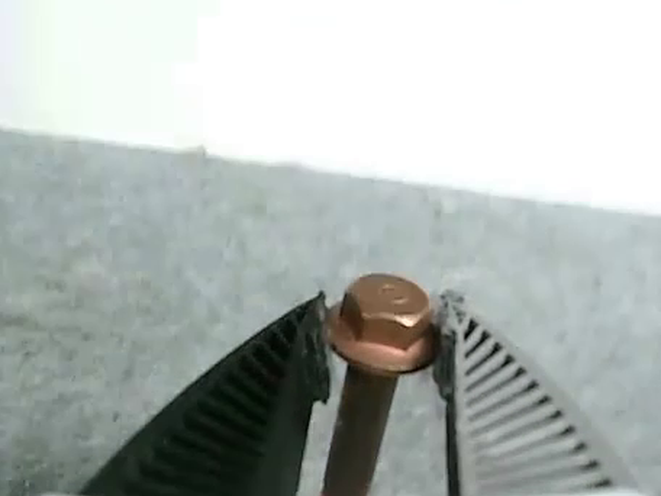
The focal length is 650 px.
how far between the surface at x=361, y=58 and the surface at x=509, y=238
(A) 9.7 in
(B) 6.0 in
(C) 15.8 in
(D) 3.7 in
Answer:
(B)
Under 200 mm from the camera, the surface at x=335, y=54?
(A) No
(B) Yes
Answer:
(A)
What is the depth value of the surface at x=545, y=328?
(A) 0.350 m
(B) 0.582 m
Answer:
(A)
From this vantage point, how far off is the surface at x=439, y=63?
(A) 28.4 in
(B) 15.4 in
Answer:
(B)
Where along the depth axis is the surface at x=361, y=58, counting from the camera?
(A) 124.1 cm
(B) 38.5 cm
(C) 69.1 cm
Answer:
(B)
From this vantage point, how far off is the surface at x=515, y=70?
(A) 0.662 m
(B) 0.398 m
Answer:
(B)
